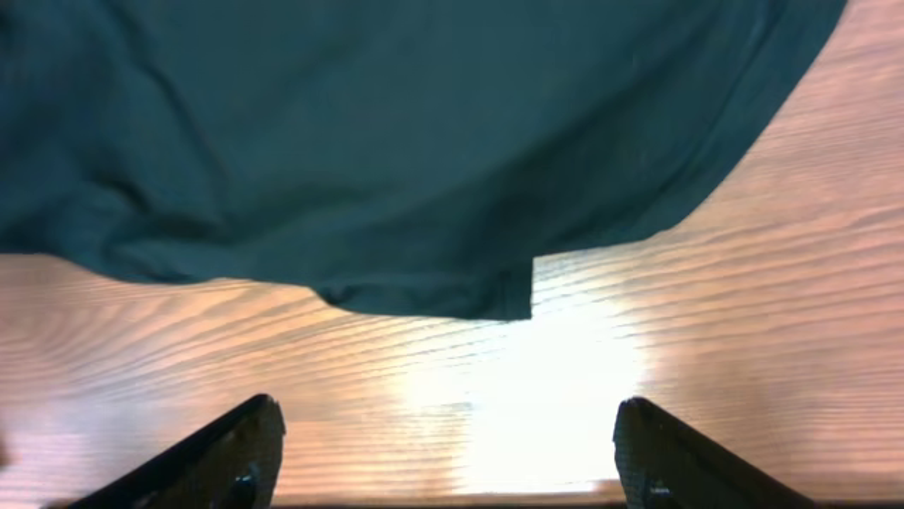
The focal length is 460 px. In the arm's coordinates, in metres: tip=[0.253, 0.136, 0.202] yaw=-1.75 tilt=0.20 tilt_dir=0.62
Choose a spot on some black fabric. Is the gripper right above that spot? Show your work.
Black fabric: pixel (359, 149)
Spot straight below the gripper: (496, 212)
Offset right in the image: about -0.091 m
Offset up in the image: about 0.038 m
Image right, in the arm's axes = (cos(yaw), sin(yaw)) = (cos(-1.75), sin(-1.75)) = (-0.178, -0.984)
Image up, in the arm's axes = (-sin(yaw), cos(yaw)) = (0.984, -0.178)
Move = offset right * image right + offset up * image up = -0.091 * (-0.178, -0.984) + 0.038 * (0.984, -0.178) = (0.054, 0.083) m
Target = tip + move = (0.253, 0.136) + (0.054, 0.083) = (0.307, 0.219) m
Length of the move = sqrt(0.054^2 + 0.083^2) = 0.099 m
Lined up (within 0.02 m)? 0.099 >= 0.02, so no
